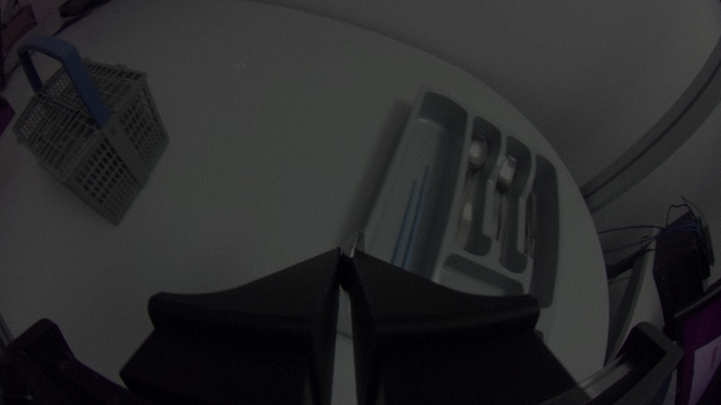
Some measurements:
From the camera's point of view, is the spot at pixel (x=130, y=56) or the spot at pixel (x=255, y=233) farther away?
spot at pixel (x=130, y=56)
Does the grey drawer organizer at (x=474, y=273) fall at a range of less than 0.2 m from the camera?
no
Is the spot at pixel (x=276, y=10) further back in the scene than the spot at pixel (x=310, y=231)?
yes
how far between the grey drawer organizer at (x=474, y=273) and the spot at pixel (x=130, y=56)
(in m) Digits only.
0.719
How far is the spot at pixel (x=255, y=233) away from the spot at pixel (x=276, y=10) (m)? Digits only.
0.540
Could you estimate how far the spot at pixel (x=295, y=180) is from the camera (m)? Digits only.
0.328
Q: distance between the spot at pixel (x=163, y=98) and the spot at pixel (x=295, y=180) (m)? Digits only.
0.269
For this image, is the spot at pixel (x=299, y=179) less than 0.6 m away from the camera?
yes
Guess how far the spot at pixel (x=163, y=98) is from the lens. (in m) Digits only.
0.332
